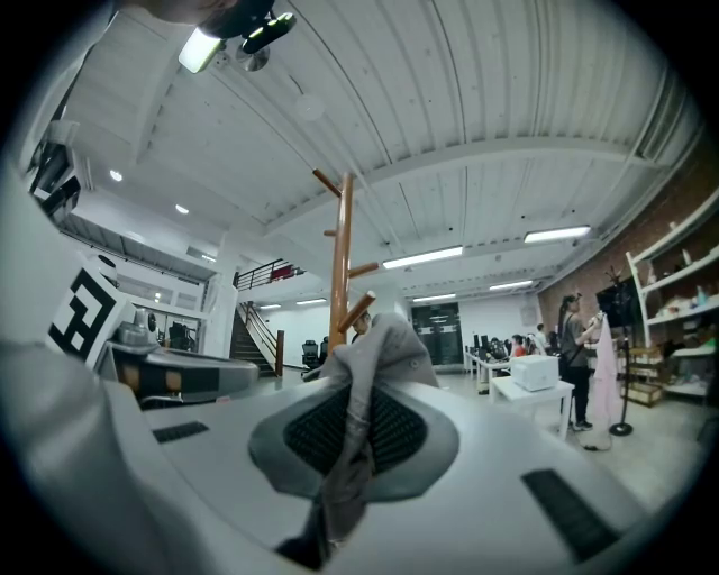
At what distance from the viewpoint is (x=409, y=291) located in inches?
191.84

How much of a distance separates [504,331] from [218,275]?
21.201 ft

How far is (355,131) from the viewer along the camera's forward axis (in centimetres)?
112.0

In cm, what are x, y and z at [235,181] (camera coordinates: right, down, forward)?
(-138.5, -117.2, 143.9)

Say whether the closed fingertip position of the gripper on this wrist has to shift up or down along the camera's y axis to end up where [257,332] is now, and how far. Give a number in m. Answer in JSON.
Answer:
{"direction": "down", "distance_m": 1.415}

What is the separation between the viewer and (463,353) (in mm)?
4670

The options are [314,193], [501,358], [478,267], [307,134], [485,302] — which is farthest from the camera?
[485,302]

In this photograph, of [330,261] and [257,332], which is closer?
[330,261]

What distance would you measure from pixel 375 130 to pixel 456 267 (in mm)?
3318

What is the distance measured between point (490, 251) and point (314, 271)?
331.4 centimetres

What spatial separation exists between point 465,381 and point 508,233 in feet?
11.986

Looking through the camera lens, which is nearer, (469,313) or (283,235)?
(283,235)

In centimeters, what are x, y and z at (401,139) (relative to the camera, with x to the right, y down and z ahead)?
(35.3, -128.1, 117.7)

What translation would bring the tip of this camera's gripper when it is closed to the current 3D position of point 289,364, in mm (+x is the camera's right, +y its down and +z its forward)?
(-2408, 2552, 5087)

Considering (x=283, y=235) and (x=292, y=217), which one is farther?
(x=283, y=235)

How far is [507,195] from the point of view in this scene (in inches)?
61.94

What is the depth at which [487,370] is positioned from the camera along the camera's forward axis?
275.9 cm

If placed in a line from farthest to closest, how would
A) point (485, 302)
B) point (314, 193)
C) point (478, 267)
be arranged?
point (485, 302) > point (478, 267) > point (314, 193)

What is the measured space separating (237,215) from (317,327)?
12.800 ft

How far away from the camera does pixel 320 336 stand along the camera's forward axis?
496.5 cm

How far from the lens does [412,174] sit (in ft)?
4.294

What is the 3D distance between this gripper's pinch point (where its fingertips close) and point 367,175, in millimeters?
1801

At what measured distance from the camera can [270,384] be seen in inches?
129.26

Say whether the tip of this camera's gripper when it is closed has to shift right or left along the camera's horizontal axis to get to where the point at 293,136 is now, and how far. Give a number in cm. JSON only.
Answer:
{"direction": "left", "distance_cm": 56.2}

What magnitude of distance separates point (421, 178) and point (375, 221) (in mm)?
864

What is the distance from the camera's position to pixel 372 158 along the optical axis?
137.5 cm

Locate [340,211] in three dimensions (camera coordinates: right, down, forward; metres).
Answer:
(-0.045, -0.170, 0.362)
